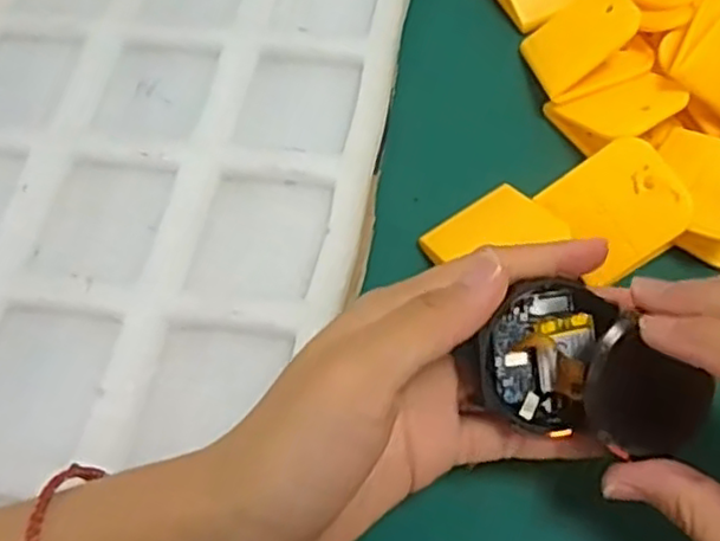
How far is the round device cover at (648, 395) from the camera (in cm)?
25.2
